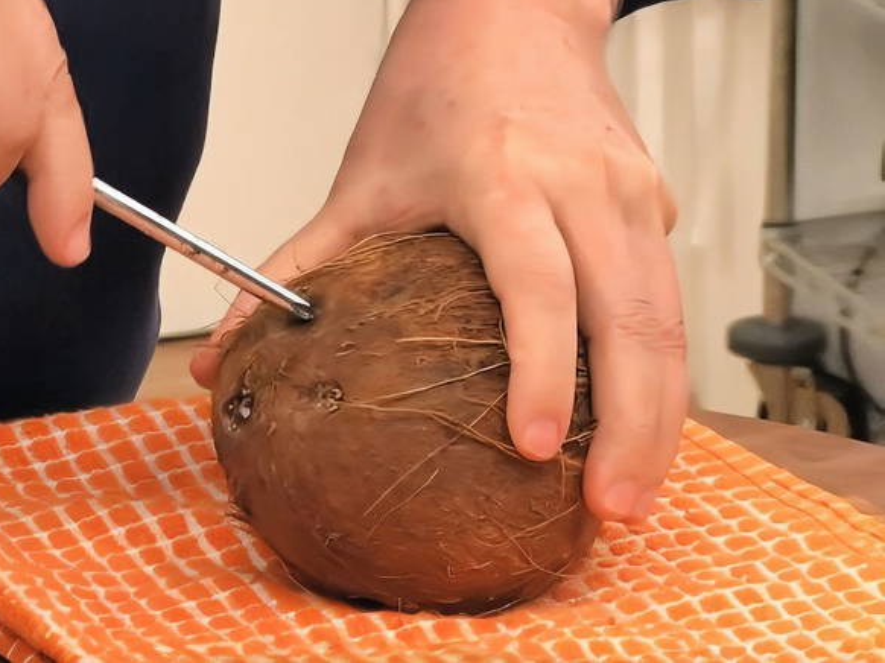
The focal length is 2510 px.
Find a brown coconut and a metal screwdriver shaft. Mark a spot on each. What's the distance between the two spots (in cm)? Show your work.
Brown coconut: pixel (396, 438), depth ≈ 73.4 cm
Metal screwdriver shaft: pixel (198, 250), depth ≈ 73.9 cm
Gap in the image plane ≈ 8.0 cm
Depth gap = 73.9 - 73.4 = 0.5 cm
Total distance = √(gap in the image plane² + depth gap²) = √(8.0² + 0.5²) = 8.0 cm
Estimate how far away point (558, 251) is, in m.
0.759
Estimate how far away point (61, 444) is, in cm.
87.8
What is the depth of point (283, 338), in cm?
76.1
